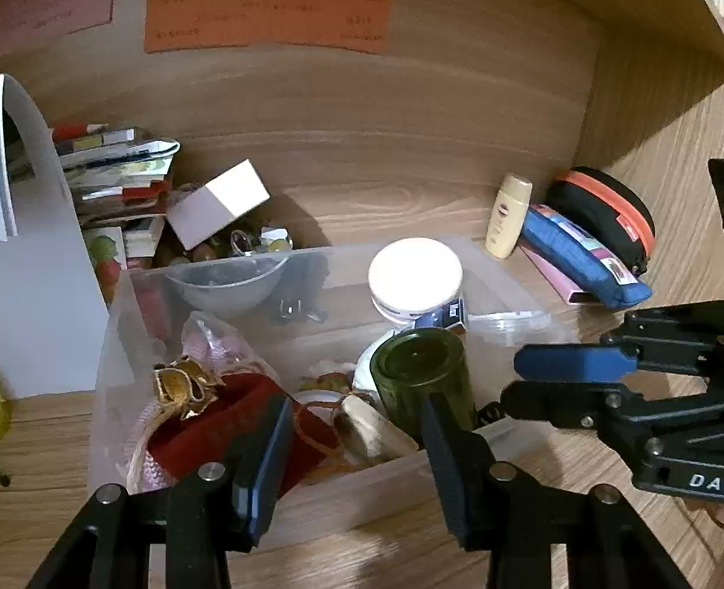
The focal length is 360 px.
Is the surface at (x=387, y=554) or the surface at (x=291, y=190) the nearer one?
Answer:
The surface at (x=387, y=554).
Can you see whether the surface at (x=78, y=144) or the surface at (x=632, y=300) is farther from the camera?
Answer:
The surface at (x=632, y=300).
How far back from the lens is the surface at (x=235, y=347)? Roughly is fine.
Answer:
Roughly 19 cm.
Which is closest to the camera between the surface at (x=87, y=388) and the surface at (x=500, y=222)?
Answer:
The surface at (x=87, y=388).
